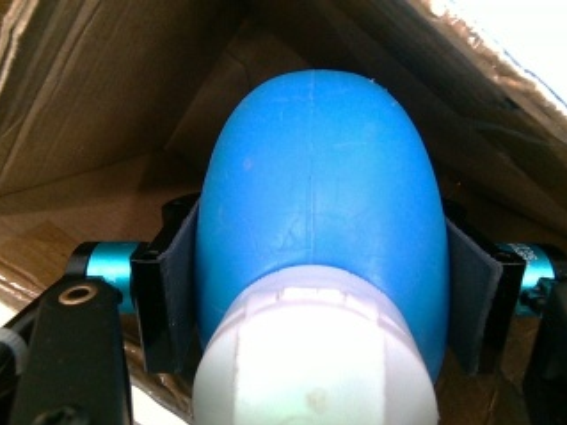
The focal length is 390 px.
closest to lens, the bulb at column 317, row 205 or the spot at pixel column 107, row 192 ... the bulb at column 317, row 205
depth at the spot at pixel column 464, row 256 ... 84 millimetres
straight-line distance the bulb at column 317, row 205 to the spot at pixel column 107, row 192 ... 107 millimetres
